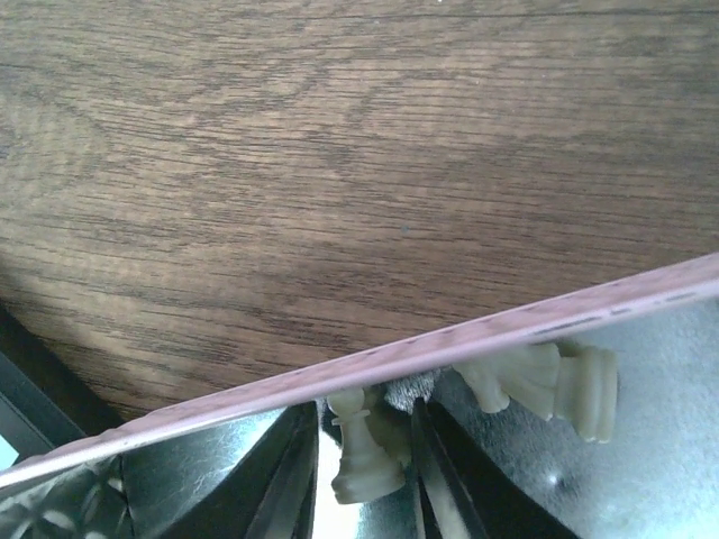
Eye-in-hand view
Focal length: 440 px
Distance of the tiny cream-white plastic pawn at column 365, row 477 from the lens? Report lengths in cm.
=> roughly 9.0cm
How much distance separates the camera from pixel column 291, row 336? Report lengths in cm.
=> roughly 11.1cm
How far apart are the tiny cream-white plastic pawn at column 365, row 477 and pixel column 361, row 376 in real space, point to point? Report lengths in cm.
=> roughly 4.0cm
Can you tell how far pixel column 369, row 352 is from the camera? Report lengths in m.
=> roughly 0.105m
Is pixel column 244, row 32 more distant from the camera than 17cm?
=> no
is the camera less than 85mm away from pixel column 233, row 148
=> no
